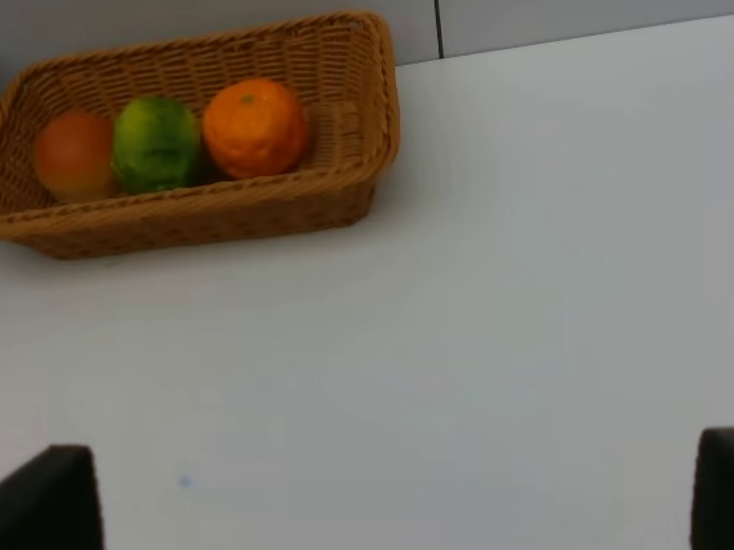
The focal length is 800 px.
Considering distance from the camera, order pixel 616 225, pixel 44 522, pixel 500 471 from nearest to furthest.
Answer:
pixel 44 522 → pixel 500 471 → pixel 616 225

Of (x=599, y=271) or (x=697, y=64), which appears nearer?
(x=599, y=271)

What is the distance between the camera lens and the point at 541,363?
1.462ft

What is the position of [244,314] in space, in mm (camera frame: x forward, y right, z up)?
(507, -78, -25)

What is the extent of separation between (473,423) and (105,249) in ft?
0.924

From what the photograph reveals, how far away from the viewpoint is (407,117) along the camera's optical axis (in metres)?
0.624

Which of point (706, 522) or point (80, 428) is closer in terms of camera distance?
point (706, 522)

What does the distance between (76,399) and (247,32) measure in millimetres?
298

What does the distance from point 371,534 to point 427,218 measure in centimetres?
22.6

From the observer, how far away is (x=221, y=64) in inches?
24.29

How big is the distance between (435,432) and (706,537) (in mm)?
315

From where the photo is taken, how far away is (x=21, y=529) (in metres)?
0.097

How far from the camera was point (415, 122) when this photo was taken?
61.7 cm

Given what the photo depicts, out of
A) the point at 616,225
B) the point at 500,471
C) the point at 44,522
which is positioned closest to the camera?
the point at 44,522

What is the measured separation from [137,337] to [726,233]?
370mm

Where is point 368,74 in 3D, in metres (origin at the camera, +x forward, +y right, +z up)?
(0.584, 0.001, 0.146)

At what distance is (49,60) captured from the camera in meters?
0.608

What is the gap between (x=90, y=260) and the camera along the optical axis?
0.564m

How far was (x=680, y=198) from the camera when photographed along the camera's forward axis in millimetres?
517

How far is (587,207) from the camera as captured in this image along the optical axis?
0.525 meters

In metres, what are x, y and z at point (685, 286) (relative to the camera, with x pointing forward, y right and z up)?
(0.467, 0.185, -0.007)

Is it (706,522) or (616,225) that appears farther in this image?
(616,225)

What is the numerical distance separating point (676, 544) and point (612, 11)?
43.8 centimetres
